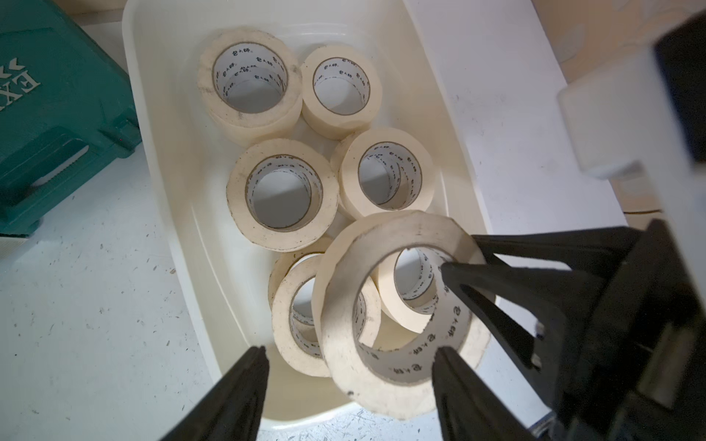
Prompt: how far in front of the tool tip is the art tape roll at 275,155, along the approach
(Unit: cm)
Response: 20.5 cm

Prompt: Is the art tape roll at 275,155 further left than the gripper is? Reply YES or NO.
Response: YES

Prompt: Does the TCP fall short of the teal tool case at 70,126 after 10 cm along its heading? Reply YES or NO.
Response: YES

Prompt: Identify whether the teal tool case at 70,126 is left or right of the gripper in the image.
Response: Left

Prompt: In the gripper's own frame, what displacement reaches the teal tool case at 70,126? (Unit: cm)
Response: Left: 28.8 cm / up: 5.5 cm / forward: 20.3 cm

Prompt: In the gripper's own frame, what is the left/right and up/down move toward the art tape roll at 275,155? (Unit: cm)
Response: Left: 8.2 cm / up: 2.6 cm

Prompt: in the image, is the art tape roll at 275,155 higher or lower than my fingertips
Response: Higher

